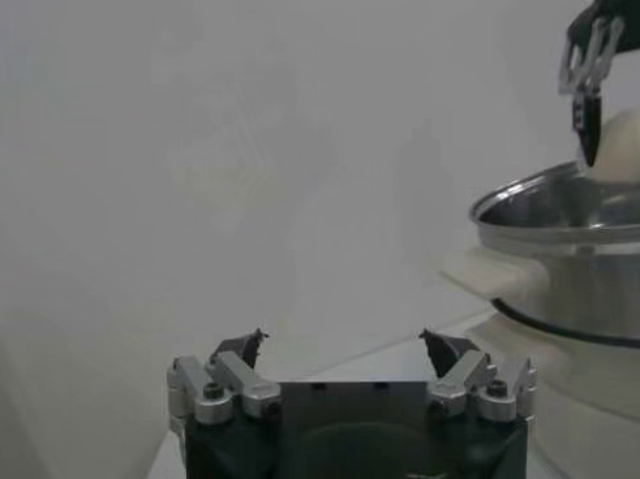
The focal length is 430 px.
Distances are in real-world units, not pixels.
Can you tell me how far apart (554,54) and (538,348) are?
1.722ft

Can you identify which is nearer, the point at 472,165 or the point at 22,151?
the point at 22,151

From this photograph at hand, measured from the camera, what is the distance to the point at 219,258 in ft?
1.988

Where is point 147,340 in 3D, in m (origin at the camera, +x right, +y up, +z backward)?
(-0.245, -0.144, -0.609)

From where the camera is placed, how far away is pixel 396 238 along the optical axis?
0.646m

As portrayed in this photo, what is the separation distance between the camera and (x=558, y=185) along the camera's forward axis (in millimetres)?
428

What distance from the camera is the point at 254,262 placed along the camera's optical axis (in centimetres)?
61.5

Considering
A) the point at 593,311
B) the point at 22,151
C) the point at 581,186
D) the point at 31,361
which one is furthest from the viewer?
the point at 31,361

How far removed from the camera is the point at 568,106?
0.652 meters

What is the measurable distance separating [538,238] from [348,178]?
371 millimetres

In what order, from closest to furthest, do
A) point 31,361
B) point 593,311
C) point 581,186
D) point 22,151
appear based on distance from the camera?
point 593,311
point 581,186
point 22,151
point 31,361

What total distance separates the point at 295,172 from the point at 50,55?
0.338m

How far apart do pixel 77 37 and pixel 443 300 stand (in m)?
0.624

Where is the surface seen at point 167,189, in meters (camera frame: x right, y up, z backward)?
(-0.206, 0.068, -0.578)

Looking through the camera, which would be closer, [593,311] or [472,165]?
[593,311]

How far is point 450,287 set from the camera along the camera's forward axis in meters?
0.674

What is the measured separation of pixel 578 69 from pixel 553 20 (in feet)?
1.257

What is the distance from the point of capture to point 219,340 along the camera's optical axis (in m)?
0.627

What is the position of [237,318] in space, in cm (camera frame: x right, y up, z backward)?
(-12.0, -11.5, -62.5)

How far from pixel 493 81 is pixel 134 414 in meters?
0.719

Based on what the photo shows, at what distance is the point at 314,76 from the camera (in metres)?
0.586

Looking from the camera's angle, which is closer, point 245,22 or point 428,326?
point 245,22

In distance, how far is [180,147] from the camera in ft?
1.877
